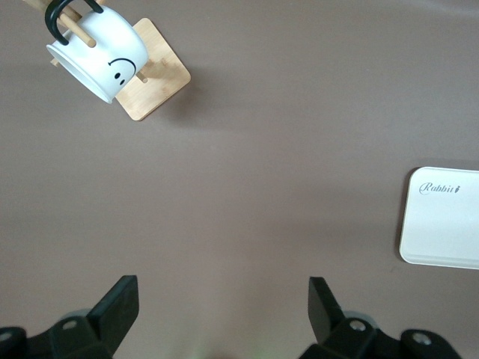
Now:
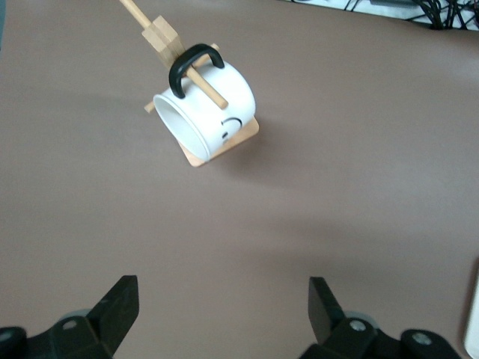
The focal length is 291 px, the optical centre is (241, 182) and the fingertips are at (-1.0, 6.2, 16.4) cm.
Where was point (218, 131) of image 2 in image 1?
[107, 72]
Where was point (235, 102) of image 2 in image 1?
[118, 43]
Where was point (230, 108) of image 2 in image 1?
[114, 49]
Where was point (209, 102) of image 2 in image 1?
[83, 43]
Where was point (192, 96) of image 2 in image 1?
[74, 41]
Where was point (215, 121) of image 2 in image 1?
[103, 63]
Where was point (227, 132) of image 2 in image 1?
[119, 72]
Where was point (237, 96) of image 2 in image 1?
[120, 37]
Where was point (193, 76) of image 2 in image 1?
[65, 20]
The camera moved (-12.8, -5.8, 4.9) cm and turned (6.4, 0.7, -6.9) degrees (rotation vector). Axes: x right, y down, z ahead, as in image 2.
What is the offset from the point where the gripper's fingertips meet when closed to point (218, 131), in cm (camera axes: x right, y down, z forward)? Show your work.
Same point in image 1: (107, 72)
Lens distortion: small
Corrected for the turn = (107, 72) rotated by (-6.4, -0.7, 6.9) degrees = (120, 92)
Disparity in x = 120 - 218 = -98 px
Pixels from centre = 120 - 241 = -121 px
Depth = (focal length * move right - pixels from centre * move ahead) / disparity = (291 * (-12.8) - (-121) * 4.9) / (-98) = (-3724.8 - (-592.9)) / (-98) = -3131.9 / (-98) = 32.0 cm
Right of the camera = (x - centre x) * depth / focal length = (218 - 241) * 32.0 / 291 = -2.5 cm
Down from the camera = (y - centre y) * depth / focal length = (131 - 182) * 32.0 / 291 = -5.6 cm
Offset = (right, down, depth) - fingertips = (-2.5, -5.6, 32.0) - (-1.0, 6.2, 16.4) = (-1.5, -11.8, 15.6) cm
Is that point where the fingertips would close? no
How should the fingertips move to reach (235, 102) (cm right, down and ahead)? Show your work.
Same point in image 1: (118, 43)
Lens distortion: small
Corrected for the turn = (118, 43) rotated by (-6.4, -0.7, 6.9) degrees = (135, 67)
Disparity in x = 135 - 235 = -100 px
Pixels from centre = 135 - 241 = -106 px
Depth = (focal length * move right - pixels from centre * move ahead) / disparity = (291 * (-12.8) - (-106) * 4.9) / (-100) = (-3724.8 - (-519.4)) / (-100) = -3205.4 / (-100) = 32.1 cm
Right of the camera = (x - centre x) * depth / focal length = (235 - 241) * 32.1 / 291 = -0.7 cm
Down from the camera = (y - centre y) * depth / focal length = (102 - 182) * 32.1 / 291 = -8.8 cm
Offset = (right, down, depth) - fingertips = (-0.7, -8.8, 32.1) - (-1.0, 6.2, 16.4) = (0.3, -15.0, 15.7) cm
Is that point where the fingertips would close? no
